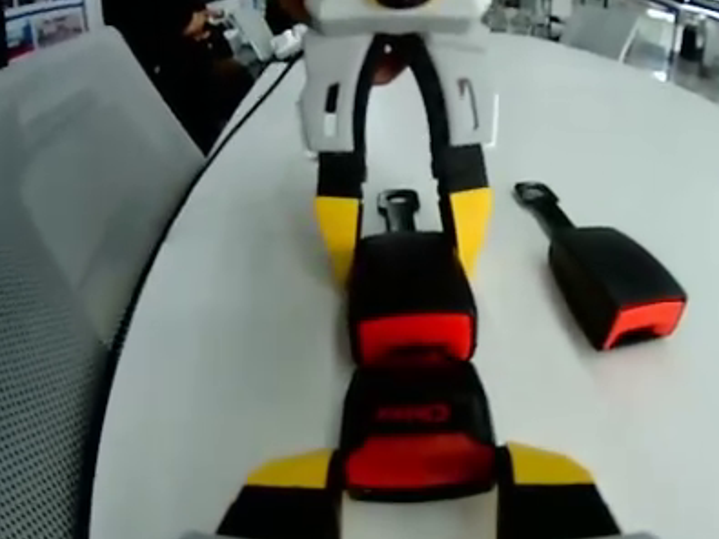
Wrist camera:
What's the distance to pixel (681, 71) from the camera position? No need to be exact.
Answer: 356 centimetres
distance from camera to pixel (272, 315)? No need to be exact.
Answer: 19 centimetres
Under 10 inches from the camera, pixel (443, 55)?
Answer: Yes
